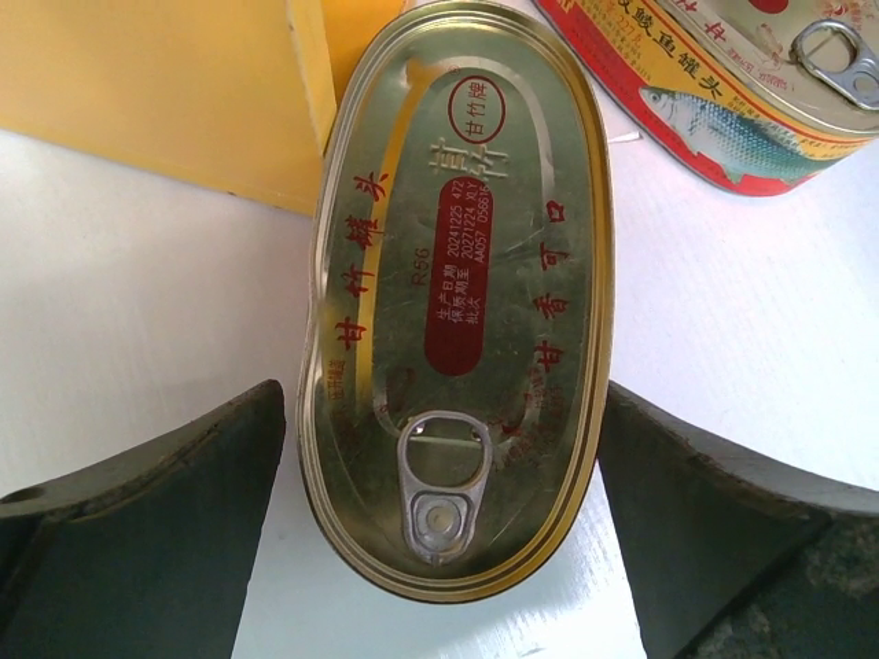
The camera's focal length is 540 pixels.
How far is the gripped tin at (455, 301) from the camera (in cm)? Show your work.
Actual size ≈ 7.2 cm
Edge pixels: (312, 289), (611, 316)
Size in the image = √((611 - 312)² + (316 - 289)²) = 300 px
Distance from the camera = focal length · actual size / size in the image = 540 · 7.2 / 300 = 13.0 cm
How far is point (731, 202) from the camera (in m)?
0.187
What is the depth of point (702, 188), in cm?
18.7
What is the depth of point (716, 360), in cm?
17.4
